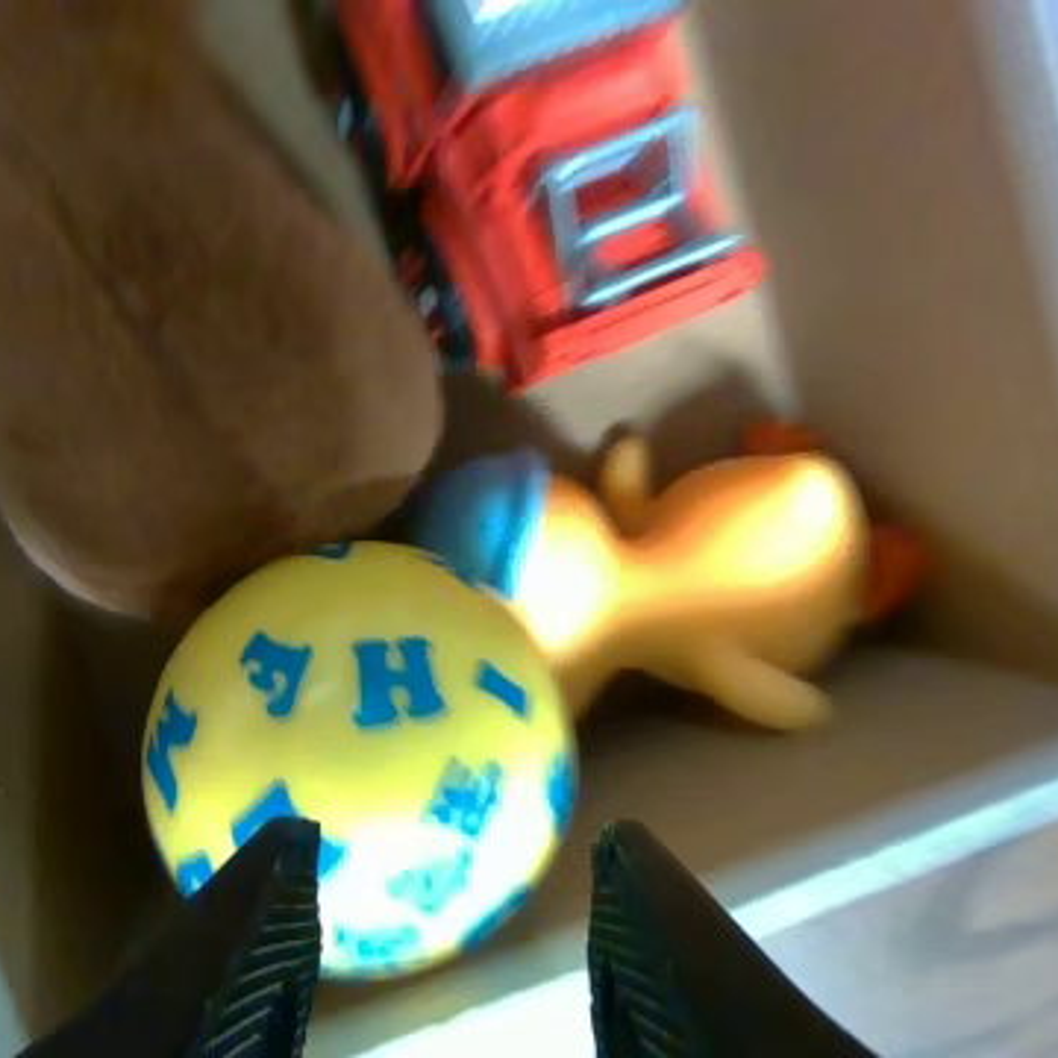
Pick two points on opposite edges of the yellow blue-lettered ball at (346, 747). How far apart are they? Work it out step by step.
Actual span: about 6.3 cm
Endpoints: (177, 648), (545, 863)
Span in the image = sqrt((545 - 177)^2 + (863 - 648)^2) = 426 px
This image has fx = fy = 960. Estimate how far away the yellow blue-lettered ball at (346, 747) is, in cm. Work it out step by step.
Distance from the camera = focal length * actual span / span in the image = 960 * 6.3 / 426 = 14.2 cm
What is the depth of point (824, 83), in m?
0.188
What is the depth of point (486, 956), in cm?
13.8
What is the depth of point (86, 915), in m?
0.164
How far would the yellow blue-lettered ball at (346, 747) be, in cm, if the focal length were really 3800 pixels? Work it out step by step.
Distance from the camera = focal length * actual span / span in the image = 3800 * 6.3 / 426 = 56.2 cm
